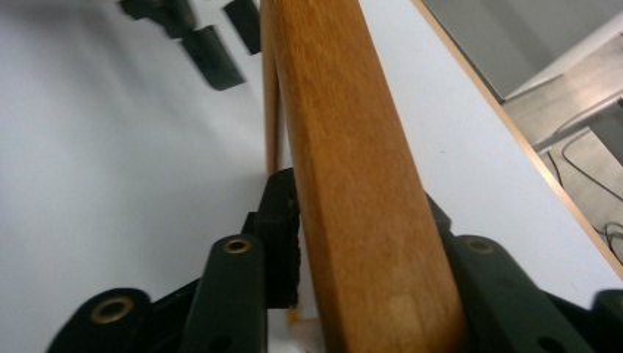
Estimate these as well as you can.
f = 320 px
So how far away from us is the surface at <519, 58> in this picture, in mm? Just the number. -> 1429
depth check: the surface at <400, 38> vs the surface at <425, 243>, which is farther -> surface at <400, 38>
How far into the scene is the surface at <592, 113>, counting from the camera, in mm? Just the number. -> 1321
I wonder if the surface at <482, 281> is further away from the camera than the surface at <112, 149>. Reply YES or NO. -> NO.
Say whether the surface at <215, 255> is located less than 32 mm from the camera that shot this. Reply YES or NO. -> NO.
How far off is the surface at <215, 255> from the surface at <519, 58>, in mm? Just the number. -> 1752
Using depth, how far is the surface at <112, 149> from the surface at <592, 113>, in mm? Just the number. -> 1732
